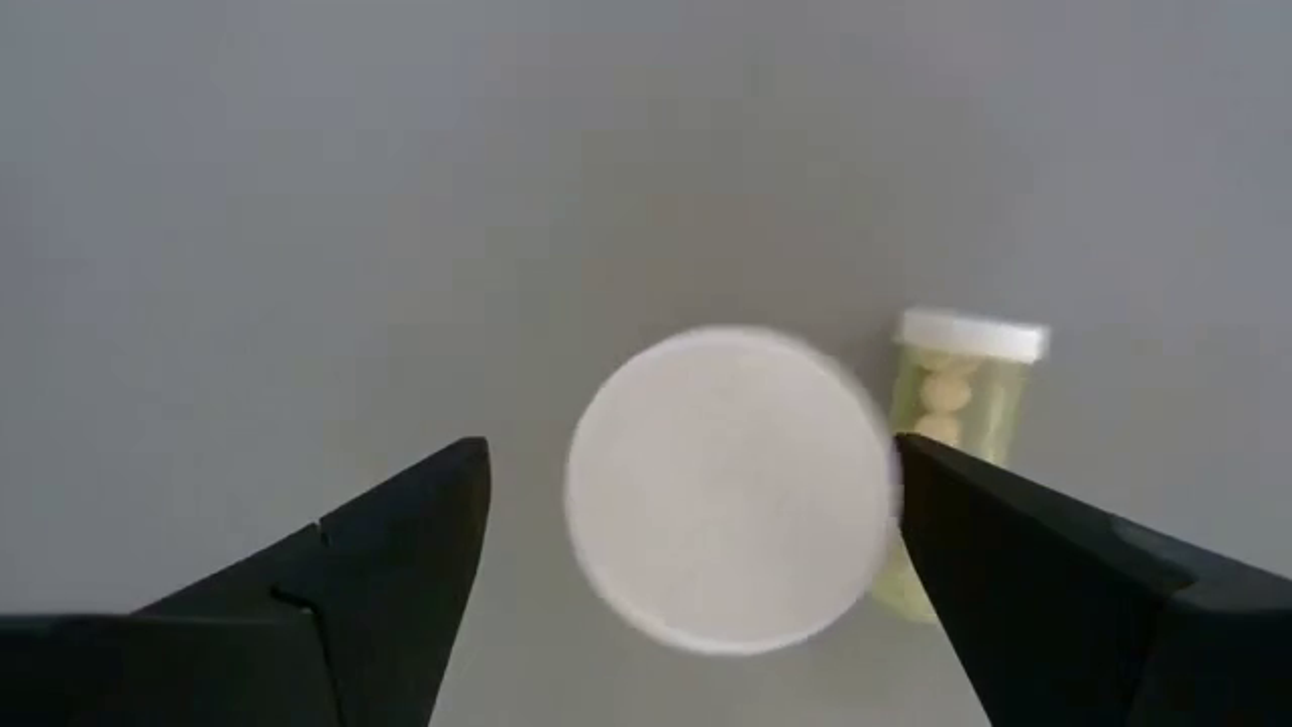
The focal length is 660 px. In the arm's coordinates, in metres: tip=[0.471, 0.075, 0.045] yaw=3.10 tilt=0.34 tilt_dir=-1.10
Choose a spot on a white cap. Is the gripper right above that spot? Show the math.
White cap: at (731, 513)
Where the gripper would land: (705, 474)
Offset right in the picture ≈ 0.006 m
Offset up in the picture ≈ 0.000 m
Picture right, in the arm's axes = (cos(yaw), sin(yaw)) = (cos(3.10), sin(3.10)) = (-0.999, 0.042)
Picture up, in the arm's axes = (-sin(yaw), cos(yaw)) = (-0.042, -0.999)
Move = offset right × picture right + offset up × picture up = 0.006 × (-0.999, 0.042) + 0.000 × (-0.042, -0.999) = (-0.006, 0.000) m
Target = tip + move = (0.471, 0.075) + (-0.006, 0.000) = (0.465, 0.075) m
Length of the move = √((-0.006)² + 0.000²) = 0.006 m
Lined up (within 0.02 m)? 0.006 < 0.02, so yes
